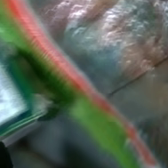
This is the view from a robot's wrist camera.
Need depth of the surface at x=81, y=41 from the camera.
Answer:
approx. 13.5cm
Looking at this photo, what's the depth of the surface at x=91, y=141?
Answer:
approx. 16.1cm
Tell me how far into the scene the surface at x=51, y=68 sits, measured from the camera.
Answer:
approx. 14.2cm
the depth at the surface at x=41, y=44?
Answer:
approx. 13.7cm
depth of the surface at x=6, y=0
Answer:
approx. 13.1cm
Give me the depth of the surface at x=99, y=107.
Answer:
approx. 14.8cm
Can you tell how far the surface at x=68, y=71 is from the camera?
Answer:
approx. 14.3cm
